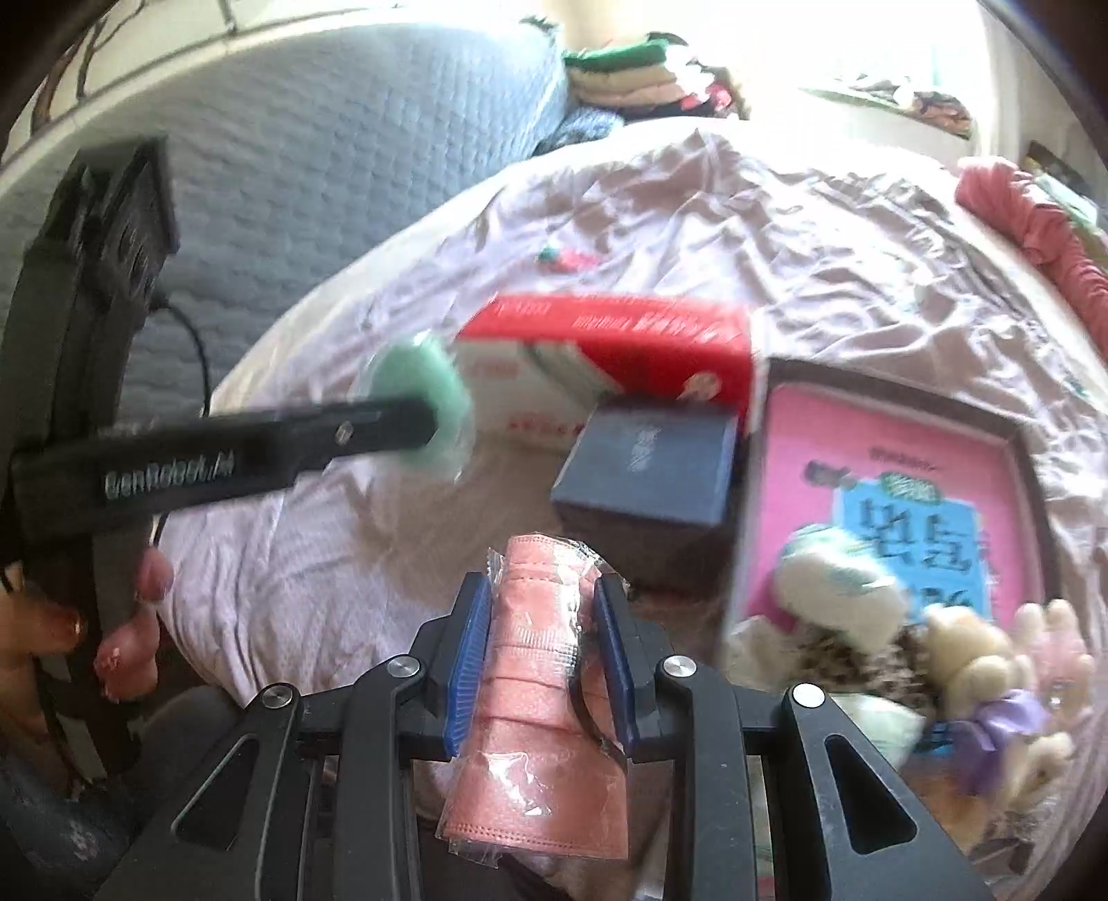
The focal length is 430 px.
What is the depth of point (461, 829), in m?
0.07
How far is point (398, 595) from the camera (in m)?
0.23
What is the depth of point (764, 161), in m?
0.54
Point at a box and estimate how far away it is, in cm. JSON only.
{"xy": [640, 489], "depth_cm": 17.7}
